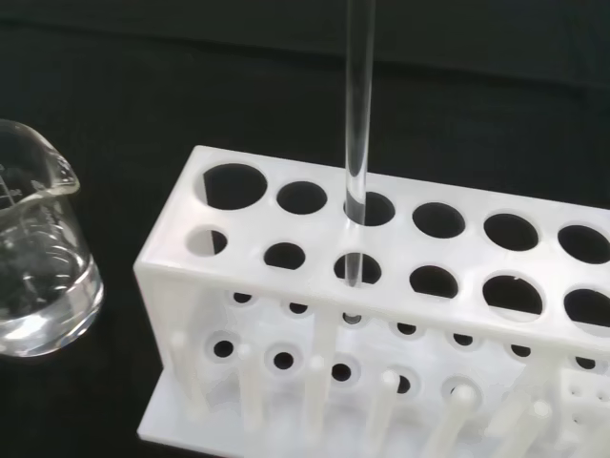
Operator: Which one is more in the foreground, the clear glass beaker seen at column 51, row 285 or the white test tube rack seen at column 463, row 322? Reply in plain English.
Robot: Of the clear glass beaker seen at column 51, row 285 and the white test tube rack seen at column 463, row 322, the lower depth value goes to the white test tube rack.
